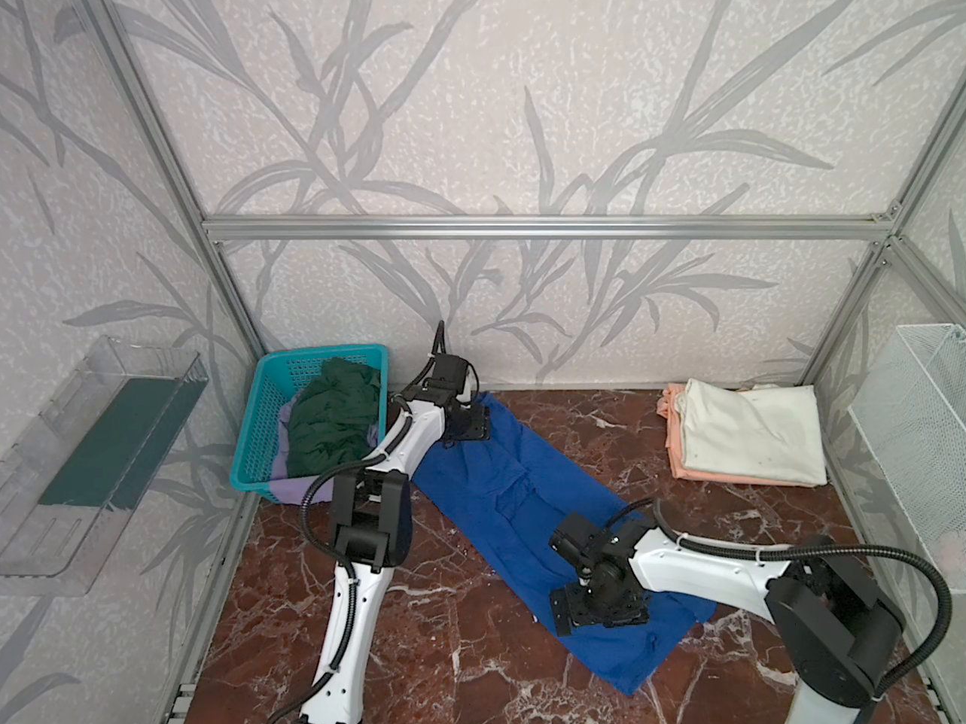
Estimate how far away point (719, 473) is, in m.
1.054
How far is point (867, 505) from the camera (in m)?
1.088
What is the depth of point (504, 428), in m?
1.154
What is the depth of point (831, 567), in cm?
49.7
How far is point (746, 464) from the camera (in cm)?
106.0
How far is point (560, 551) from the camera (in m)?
0.762
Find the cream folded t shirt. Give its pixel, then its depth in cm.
(766, 434), 109.9 cm
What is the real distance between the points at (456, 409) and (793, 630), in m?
0.587
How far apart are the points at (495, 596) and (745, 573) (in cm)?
49.3
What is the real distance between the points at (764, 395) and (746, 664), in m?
0.558
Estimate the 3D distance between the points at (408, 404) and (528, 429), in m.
0.375
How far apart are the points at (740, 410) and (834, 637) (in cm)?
72.7
